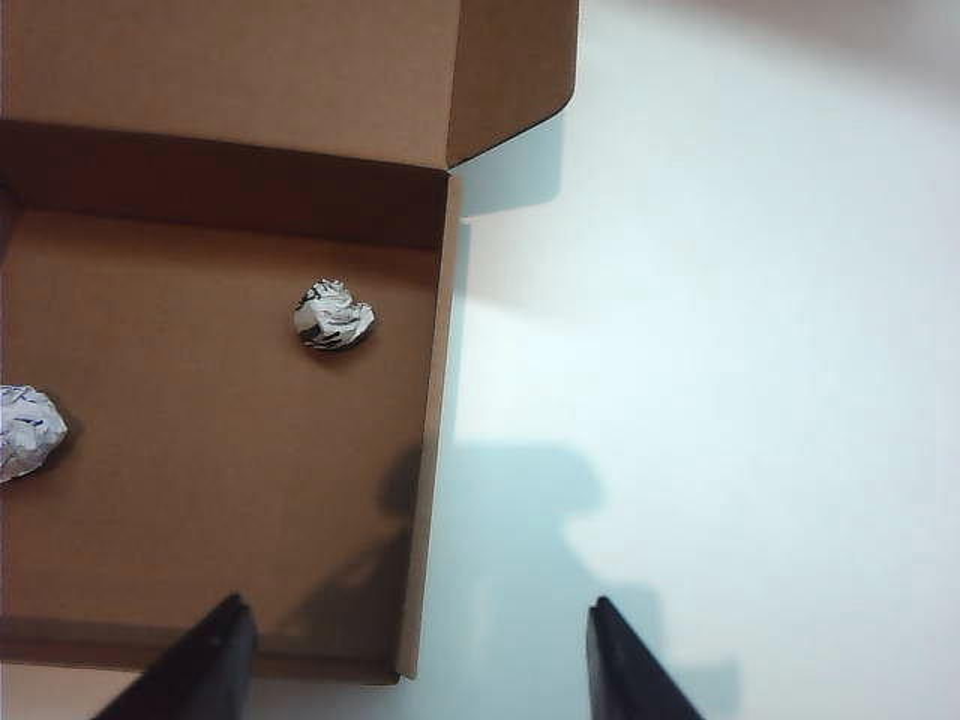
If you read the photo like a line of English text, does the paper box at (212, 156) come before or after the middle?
before
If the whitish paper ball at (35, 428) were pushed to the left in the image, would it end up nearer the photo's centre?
no
